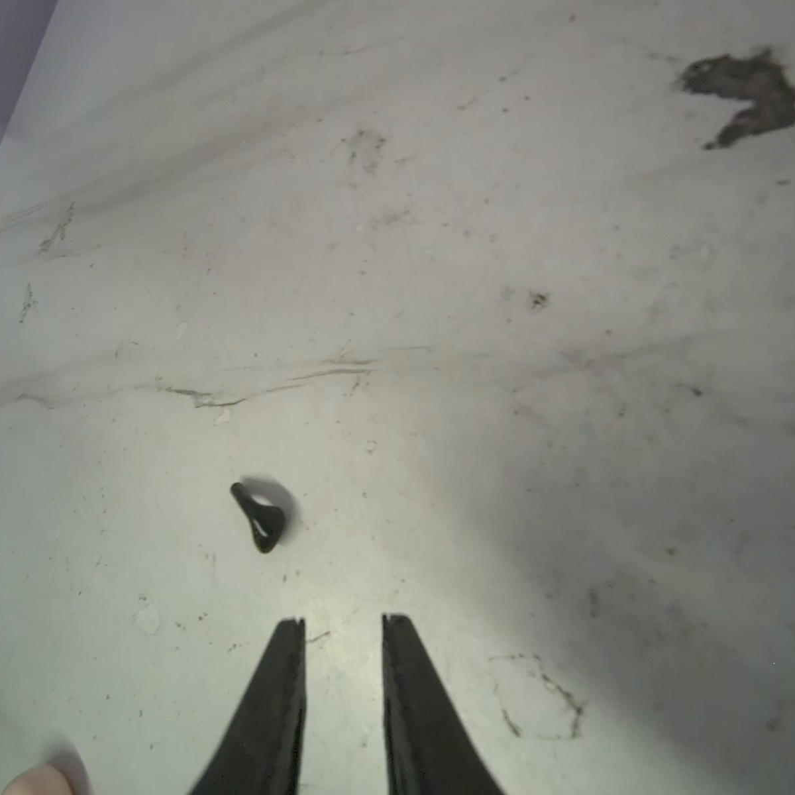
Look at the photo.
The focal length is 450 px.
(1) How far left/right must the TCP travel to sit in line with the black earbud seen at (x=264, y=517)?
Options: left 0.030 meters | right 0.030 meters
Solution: left 0.030 meters
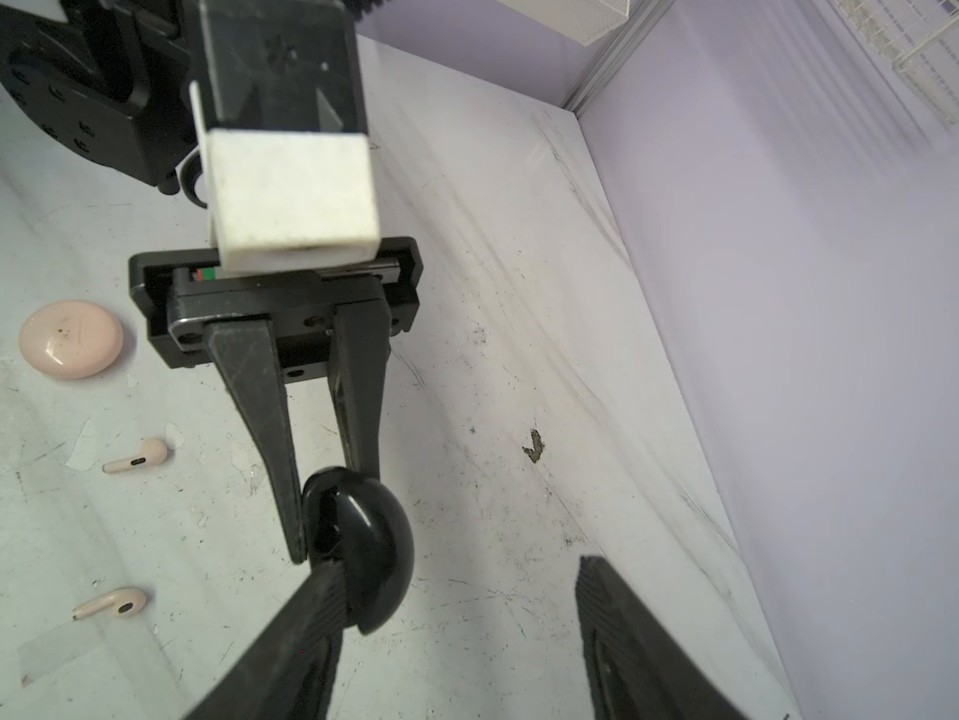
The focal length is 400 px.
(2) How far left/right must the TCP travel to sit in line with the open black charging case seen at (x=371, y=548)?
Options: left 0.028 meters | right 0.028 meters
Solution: left 0.028 meters
